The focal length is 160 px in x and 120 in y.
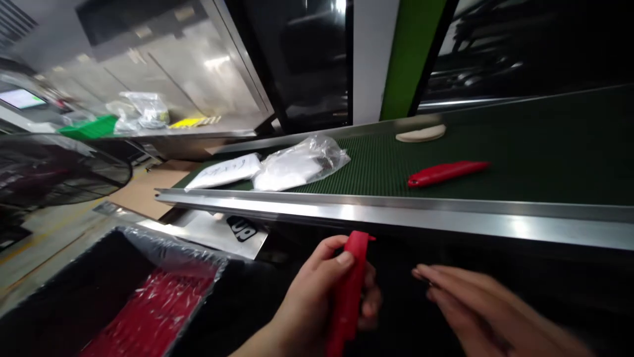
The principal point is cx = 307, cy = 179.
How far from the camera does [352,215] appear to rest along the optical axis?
0.272m

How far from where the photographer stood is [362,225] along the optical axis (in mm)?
283

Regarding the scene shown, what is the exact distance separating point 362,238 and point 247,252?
1.743 ft

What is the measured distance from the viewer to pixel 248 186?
0.447 meters

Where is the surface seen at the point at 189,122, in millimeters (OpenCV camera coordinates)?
(-465, -296, 619)

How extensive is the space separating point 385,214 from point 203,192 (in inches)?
18.49

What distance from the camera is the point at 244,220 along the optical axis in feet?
2.113

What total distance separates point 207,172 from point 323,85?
1037mm

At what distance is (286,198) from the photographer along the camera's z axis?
33.5cm

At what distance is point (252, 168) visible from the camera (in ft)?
1.569

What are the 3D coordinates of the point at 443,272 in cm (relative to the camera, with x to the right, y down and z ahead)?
(11.2, 10.1, 13.0)

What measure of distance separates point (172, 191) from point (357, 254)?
0.695m

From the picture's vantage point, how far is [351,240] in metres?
0.169

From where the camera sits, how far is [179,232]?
2.278 feet

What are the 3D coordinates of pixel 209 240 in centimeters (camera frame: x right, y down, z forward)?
(-38.9, 32.3, 62.6)

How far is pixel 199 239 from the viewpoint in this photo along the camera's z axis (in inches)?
25.34

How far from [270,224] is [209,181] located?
24.9 cm

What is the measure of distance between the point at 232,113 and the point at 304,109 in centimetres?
38.7
